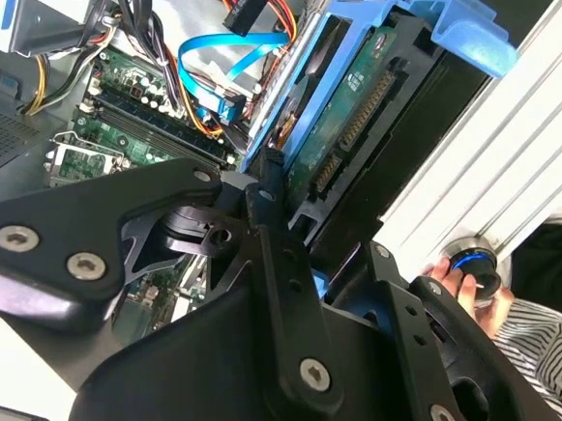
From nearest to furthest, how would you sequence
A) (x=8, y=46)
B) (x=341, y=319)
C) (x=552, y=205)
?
(x=341, y=319) → (x=8, y=46) → (x=552, y=205)

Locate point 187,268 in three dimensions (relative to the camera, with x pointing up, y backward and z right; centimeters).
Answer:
(-6.0, -39.3, -9.6)

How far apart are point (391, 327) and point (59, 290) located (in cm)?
6.7

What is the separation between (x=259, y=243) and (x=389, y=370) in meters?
0.039

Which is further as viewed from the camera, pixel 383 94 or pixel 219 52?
pixel 219 52

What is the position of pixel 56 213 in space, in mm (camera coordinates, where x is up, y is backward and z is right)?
(-1, -73, -43)

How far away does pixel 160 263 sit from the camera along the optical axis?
103 mm

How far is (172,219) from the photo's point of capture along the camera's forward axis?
0.332ft

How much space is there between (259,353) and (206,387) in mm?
12

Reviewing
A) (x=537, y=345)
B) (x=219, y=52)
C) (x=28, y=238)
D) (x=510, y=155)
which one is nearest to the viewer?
(x=28, y=238)

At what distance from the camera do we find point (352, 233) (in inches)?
4.92

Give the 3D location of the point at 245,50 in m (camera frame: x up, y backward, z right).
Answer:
(0.155, -0.370, -0.035)

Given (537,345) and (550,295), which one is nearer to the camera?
(550,295)

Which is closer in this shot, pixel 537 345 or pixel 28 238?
pixel 28 238

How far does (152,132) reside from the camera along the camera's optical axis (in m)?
0.383

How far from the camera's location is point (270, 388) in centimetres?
6.2

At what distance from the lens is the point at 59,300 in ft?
0.198

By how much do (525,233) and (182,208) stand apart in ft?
1.688

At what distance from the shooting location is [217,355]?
0.217 feet

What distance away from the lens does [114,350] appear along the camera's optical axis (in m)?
0.065

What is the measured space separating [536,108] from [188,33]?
1.216 feet

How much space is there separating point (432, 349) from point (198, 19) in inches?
14.26

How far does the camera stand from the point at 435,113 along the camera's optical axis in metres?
0.106
